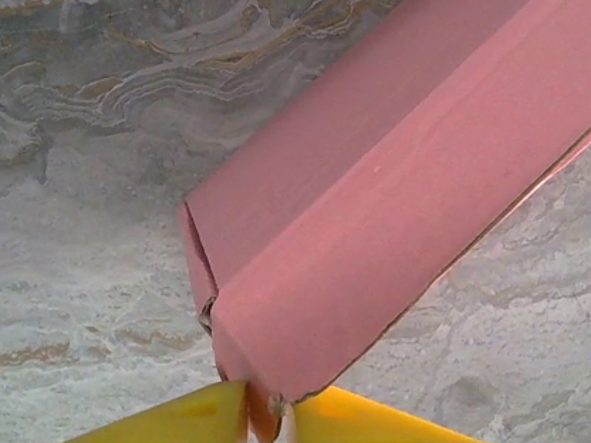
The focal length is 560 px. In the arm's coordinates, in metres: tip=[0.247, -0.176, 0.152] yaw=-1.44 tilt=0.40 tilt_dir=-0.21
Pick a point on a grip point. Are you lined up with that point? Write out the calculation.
Grip point: pixel (269, 406)
Going straight down, the gripper lands at: (264, 410)
Gap right in the picture: about 0.000 m
Gap up in the picture: about 0.003 m
Picture right, in the arm's axes = (cos(yaw), sin(yaw)) = (cos(-1.44), sin(-1.44)) = (0.130, -0.991)
Picture up, in the arm's axes = (-sin(yaw), cos(yaw)) = (0.991, 0.130)
Move = gap right * picture right + gap up * picture up = 0.000 * (0.130, -0.991) + 0.003 * (0.991, 0.130) = (0.003, 0.000) m
Goal = tip + move = (0.247, -0.176) + (0.003, 0.000) = (0.250, -0.176) m
Distance to move = sqrt(0.003^2 + 0.000^2) = 0.003 m
Lined up (within 0.02 m)? 0.003 < 0.02, so yes
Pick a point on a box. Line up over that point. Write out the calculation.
Box: pixel (435, 144)
Going straight down, the gripper lands at: (264, 410)
Gap right in the picture: about 0.029 m
Gap up in the picture: about 0.045 m
Picture right, in the arm's axes = (cos(yaw), sin(yaw)) = (cos(-1.44), sin(-1.44)) = (0.130, -0.991)
Picture up, in the arm's axes = (-sin(yaw), cos(yaw)) = (0.991, 0.130)
Move = gap right * picture right + gap up * picture up = 0.029 * (0.130, -0.991) + 0.045 * (0.991, 0.130) = (0.048, -0.023) m
Goal = tip + move = (0.247, -0.176) + (0.048, -0.023) = (0.295, -0.199) m
Distance to move = sqrt(0.048^2 + (-0.023)^2) = 0.053 m
Lined up to begin with (within 0.02 m)? 0.053 >= 0.02, so no
